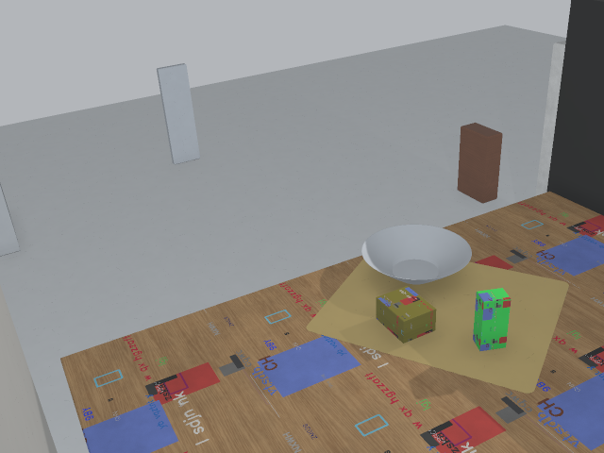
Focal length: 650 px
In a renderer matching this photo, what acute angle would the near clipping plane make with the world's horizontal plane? approximately 62°
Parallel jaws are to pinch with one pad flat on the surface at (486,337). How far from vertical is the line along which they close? approximately 90°
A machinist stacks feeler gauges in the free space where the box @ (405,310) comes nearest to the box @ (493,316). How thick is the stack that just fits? approximately 54 millimeters
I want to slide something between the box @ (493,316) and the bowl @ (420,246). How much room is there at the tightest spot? approximately 98 millimeters
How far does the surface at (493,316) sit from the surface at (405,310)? approximately 123 millimeters
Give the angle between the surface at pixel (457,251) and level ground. approximately 40°
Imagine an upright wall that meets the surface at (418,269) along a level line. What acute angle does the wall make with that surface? approximately 90°
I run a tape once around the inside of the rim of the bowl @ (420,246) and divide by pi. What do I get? approximately 175 millimeters
